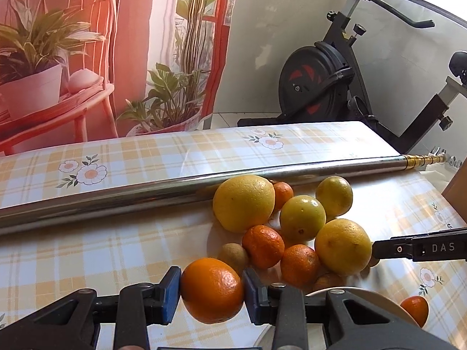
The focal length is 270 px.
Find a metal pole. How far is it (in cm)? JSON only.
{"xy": [140, 197], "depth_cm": 25.4}
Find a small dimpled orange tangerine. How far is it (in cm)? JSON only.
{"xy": [210, 286], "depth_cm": 12.5}
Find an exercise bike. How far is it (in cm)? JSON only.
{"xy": [322, 86], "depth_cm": 101.8}
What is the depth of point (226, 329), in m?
0.200
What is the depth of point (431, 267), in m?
0.267
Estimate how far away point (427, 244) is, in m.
0.161
